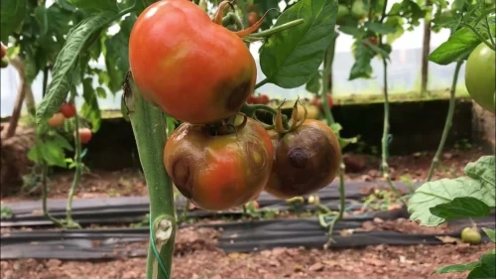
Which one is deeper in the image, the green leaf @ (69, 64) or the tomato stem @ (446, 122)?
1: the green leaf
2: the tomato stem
2
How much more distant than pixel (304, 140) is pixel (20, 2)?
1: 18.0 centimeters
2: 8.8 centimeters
1
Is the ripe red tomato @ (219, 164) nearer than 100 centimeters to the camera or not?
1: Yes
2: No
1
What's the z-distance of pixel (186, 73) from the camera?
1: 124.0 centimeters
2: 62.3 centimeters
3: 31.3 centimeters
2
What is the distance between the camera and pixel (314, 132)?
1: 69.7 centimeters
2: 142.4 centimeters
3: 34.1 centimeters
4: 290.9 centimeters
1
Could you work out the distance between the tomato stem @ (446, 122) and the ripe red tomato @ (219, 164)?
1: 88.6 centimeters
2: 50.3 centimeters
1
